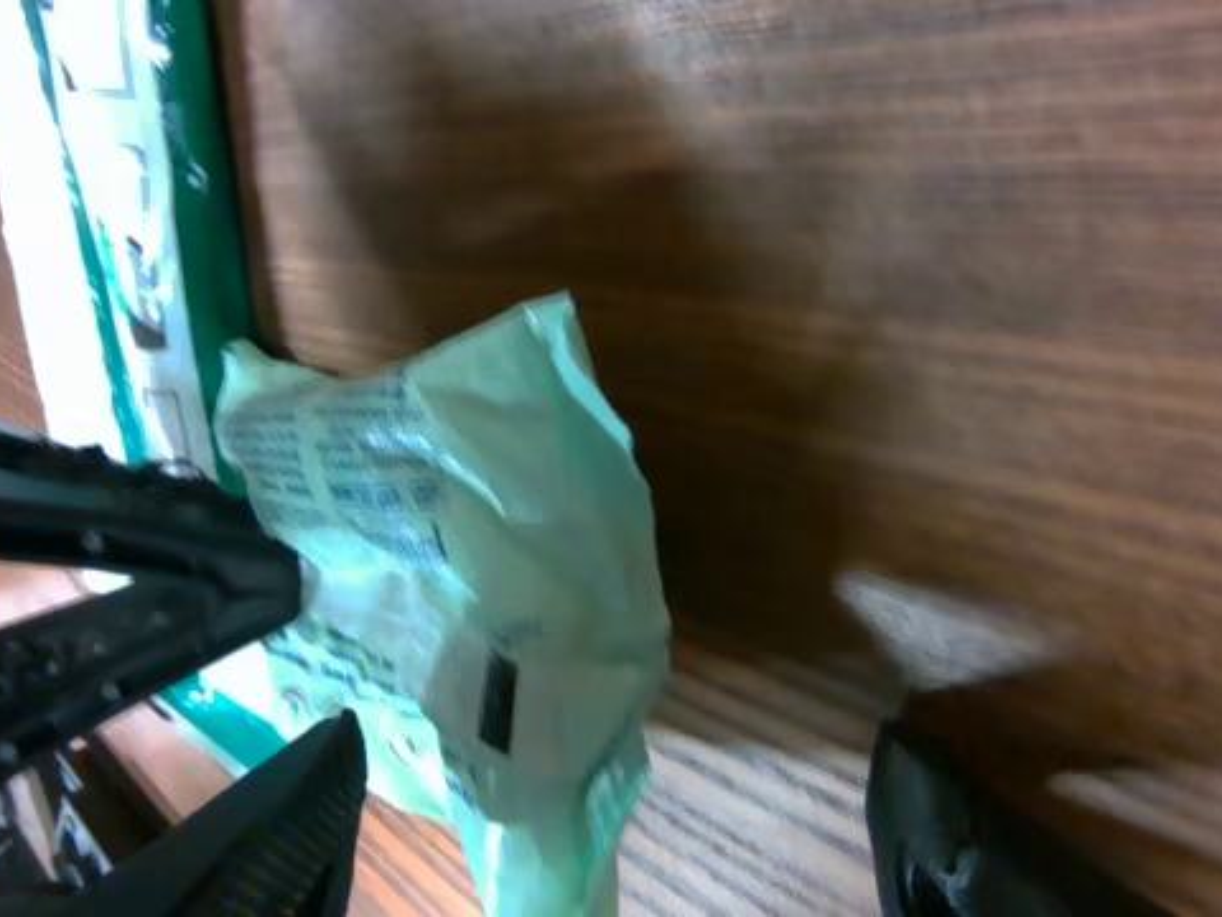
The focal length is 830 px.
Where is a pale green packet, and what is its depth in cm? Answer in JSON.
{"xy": [446, 482], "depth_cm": 9.2}
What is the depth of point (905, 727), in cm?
8.9
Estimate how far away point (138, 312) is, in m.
0.17
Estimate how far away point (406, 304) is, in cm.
13.8
